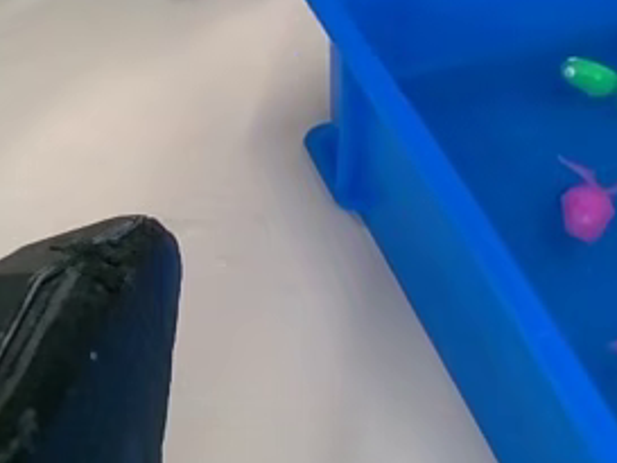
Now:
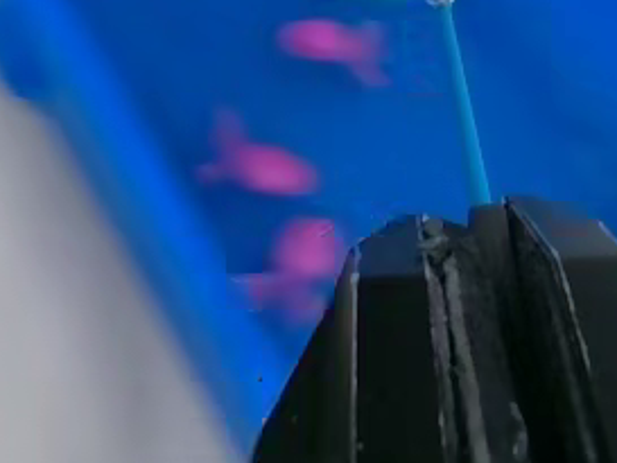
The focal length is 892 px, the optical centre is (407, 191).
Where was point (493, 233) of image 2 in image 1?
on the gripper
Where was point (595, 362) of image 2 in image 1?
on the gripper
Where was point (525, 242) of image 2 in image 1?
on the gripper
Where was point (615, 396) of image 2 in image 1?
on the gripper
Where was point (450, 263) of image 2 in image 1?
on the gripper
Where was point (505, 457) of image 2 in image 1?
on the gripper
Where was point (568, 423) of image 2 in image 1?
on the gripper
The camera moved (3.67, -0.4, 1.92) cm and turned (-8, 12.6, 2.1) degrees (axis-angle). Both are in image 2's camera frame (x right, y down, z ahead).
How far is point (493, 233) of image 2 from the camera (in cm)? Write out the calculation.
Match in image 1: it moves with the camera, so can't triangulate
Depth by eye ≈ 8.7 cm
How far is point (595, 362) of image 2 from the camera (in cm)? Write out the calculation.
Match in image 1: it moves with the camera, so can't triangulate
Depth by eye ≈ 6.4 cm
